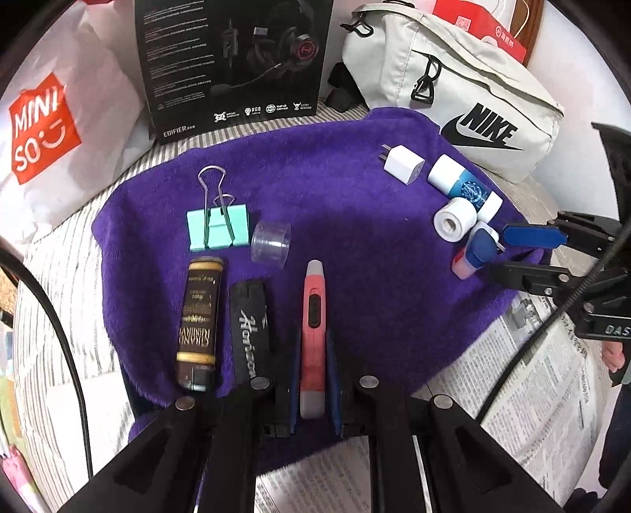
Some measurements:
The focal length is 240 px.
Depth to the surface at [485, 106], please.
1: 0.19 m
2: 0.11 m
Answer:
1
Is the surface at [156, 245] or the surface at [488, 308] the nearer one?
1: the surface at [488, 308]
2: the surface at [156, 245]
Answer:
1
Tell me which of the surface at [319, 345] and the surface at [288, 186] sits nearer to the lens.
1: the surface at [288, 186]
2: the surface at [319, 345]
Answer:
2
Checking: how far is the surface at [508, 253] from my camera right now?
1: 0.89 m
2: 0.30 m
3: 0.51 m
4: 0.17 m
Answer:
4
Now find how far the surface at [485, 106] is from the surface at [312, 180].
1: 0.53 m
2: 0.26 m
3: 2.20 m
4: 1.08 m
Answer:
2
the depth at the surface at [312, 180]?
1: 0.09 m
2: 0.20 m
Answer:
2
